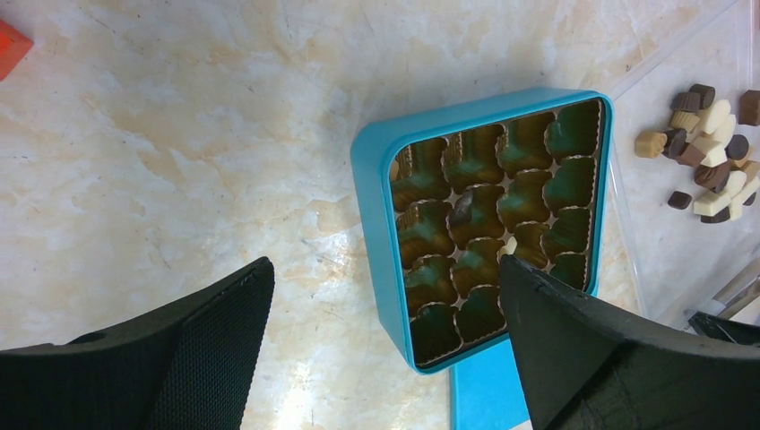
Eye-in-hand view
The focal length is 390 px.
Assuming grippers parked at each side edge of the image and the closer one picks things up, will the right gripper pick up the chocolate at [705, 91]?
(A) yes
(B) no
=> A
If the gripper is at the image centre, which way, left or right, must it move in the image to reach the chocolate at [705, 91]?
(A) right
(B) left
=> A
